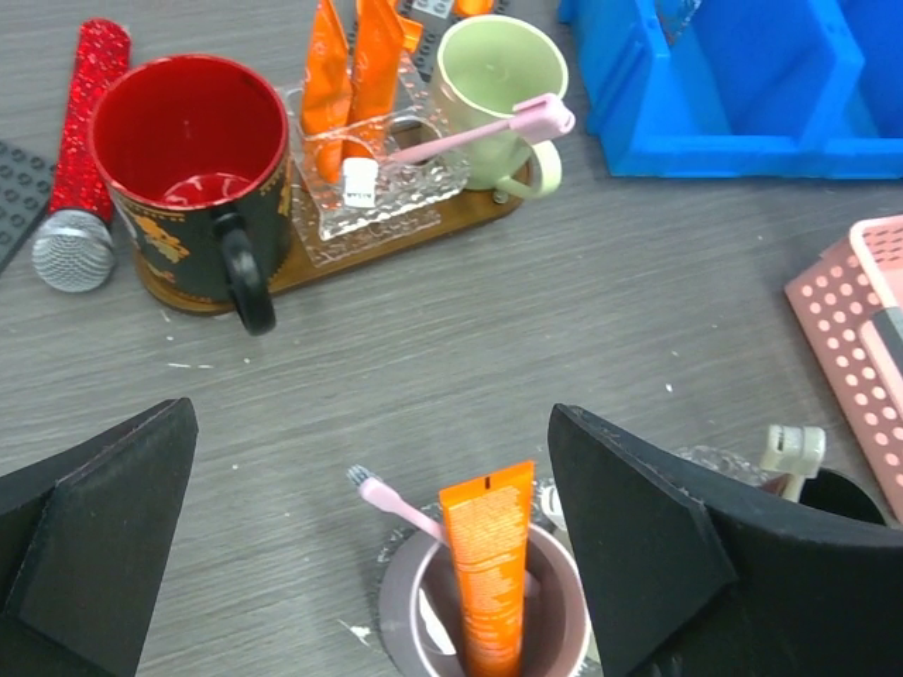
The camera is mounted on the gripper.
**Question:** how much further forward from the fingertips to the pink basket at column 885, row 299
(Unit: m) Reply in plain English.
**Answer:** Close to 0.191 meters.

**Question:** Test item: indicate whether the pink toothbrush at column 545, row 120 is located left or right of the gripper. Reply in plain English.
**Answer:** Should be right.

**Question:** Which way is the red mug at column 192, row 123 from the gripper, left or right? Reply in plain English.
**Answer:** Left, judging by the image.

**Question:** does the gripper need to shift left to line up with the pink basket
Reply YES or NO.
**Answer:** NO

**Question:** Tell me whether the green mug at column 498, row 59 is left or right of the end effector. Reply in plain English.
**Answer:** Right, that's it.

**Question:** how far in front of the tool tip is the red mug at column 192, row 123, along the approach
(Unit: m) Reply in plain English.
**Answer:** The red mug at column 192, row 123 is 0.265 meters ahead.

